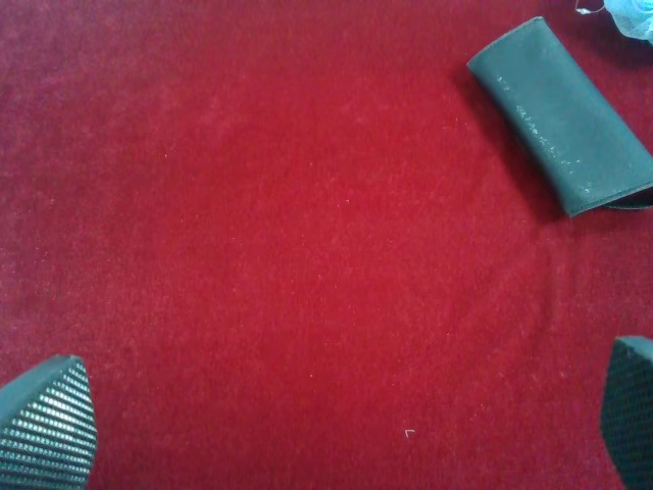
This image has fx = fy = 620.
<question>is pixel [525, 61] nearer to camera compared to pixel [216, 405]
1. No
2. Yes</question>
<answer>1. No</answer>
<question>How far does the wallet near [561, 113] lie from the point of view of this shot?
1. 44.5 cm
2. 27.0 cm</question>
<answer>1. 44.5 cm</answer>
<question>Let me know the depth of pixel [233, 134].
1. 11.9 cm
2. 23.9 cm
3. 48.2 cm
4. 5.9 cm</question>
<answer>3. 48.2 cm</answer>
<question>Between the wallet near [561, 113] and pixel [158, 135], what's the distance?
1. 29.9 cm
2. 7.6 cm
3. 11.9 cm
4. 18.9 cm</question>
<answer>1. 29.9 cm</answer>
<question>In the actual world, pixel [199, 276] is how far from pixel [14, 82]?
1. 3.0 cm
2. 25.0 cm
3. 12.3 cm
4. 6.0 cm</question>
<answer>2. 25.0 cm</answer>
